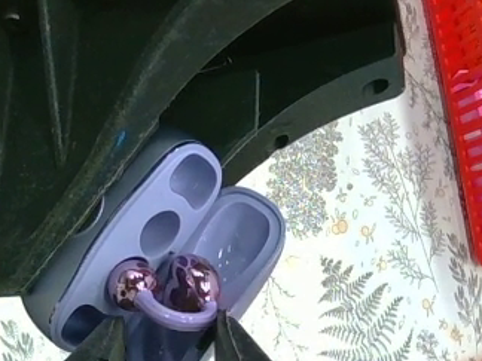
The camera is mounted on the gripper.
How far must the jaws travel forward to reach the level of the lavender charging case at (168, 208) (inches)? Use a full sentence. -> The forward distance from the fingertips along the tool axis to the lavender charging case at (168, 208) is 0.9 inches.
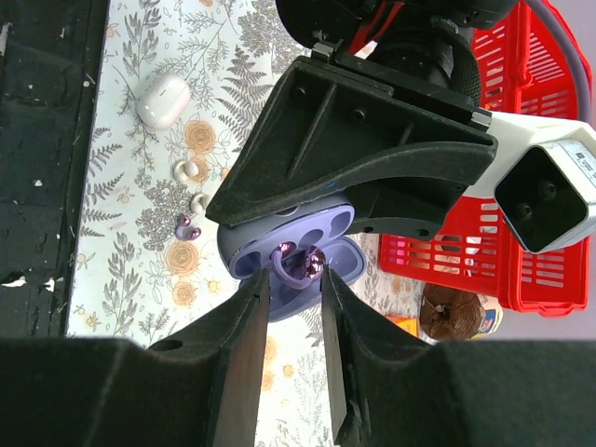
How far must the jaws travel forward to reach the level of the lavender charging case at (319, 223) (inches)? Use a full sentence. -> The forward distance from the fingertips along the tool axis to the lavender charging case at (319, 223) is 0.9 inches.
